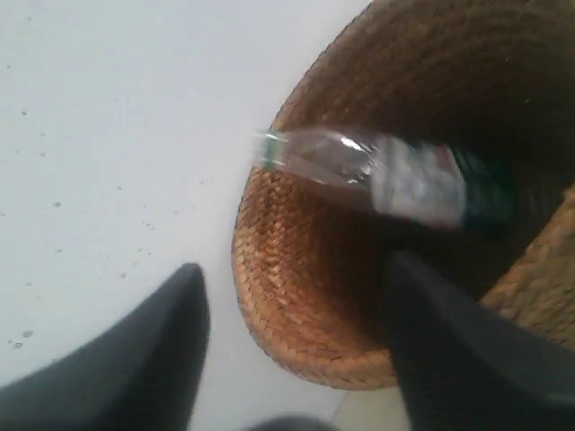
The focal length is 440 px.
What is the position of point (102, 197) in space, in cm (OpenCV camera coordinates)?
(-13.0, 0.2, 31.7)

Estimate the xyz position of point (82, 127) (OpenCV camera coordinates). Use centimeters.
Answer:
(-13.6, -4.6, 29.9)

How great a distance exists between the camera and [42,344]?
0.32 metres

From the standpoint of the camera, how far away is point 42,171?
29.4cm

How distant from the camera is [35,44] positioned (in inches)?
10.76

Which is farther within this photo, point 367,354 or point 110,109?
point 110,109

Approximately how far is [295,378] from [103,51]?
340 millimetres

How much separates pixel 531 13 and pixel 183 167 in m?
0.24

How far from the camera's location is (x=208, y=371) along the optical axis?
0.39 m

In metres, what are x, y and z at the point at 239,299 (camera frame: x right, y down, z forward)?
(-0.032, 0.073, 0.309)

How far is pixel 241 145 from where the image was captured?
35.7 centimetres

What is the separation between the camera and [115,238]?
0.33 meters

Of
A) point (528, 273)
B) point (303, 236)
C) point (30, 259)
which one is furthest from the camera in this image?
point (303, 236)

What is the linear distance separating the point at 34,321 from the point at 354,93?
11.77 inches

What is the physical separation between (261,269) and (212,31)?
180mm

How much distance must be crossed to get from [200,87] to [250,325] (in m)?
0.17

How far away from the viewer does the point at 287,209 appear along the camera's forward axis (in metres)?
0.38

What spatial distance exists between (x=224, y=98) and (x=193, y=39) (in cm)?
4.7

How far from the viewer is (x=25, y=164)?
288 millimetres

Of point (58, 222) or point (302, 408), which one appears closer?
point (58, 222)

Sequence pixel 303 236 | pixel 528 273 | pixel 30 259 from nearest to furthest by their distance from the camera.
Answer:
pixel 528 273 → pixel 30 259 → pixel 303 236

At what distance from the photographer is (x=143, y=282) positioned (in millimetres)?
346
